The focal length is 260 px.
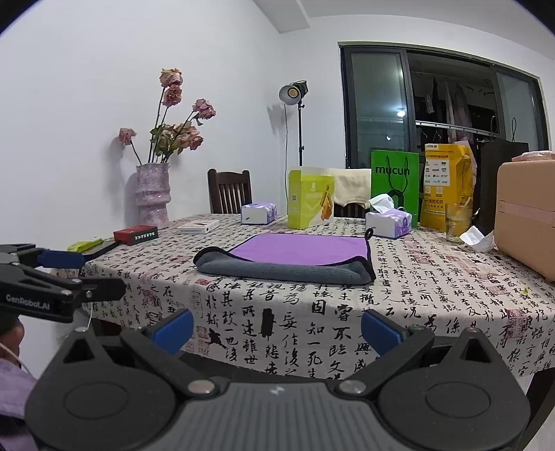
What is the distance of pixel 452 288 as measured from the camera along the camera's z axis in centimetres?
32.3

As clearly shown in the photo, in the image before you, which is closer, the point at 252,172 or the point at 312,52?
the point at 252,172

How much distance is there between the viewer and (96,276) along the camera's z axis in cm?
46.3

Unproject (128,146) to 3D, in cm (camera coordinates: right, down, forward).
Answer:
(-55.1, -37.9, 77.5)

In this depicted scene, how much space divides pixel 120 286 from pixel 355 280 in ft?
0.960

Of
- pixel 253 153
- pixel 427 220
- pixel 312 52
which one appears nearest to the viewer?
pixel 427 220

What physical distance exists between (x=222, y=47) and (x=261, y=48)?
2.141ft

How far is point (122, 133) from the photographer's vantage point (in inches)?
27.00

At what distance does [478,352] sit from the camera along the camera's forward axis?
0.063 m

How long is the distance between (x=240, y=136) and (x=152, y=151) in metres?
0.917

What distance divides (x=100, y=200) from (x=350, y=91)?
228.0 centimetres

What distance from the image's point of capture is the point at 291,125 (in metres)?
2.043

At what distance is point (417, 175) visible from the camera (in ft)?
2.547

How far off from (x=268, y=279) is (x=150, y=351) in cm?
32.3

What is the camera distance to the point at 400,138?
2.067 m

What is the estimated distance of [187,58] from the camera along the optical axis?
0.967m

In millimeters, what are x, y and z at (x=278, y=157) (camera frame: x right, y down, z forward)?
(-4, -810, 2171)

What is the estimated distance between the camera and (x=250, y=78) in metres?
1.589

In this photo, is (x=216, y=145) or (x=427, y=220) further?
(x=216, y=145)

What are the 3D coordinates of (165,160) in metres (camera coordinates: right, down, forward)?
(-0.401, -0.317, 0.810)

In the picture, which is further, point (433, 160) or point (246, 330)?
point (433, 160)

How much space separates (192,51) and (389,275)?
1.370 meters

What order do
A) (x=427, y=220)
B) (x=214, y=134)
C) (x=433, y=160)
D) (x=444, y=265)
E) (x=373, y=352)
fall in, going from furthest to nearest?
1. (x=214, y=134)
2. (x=427, y=220)
3. (x=433, y=160)
4. (x=444, y=265)
5. (x=373, y=352)
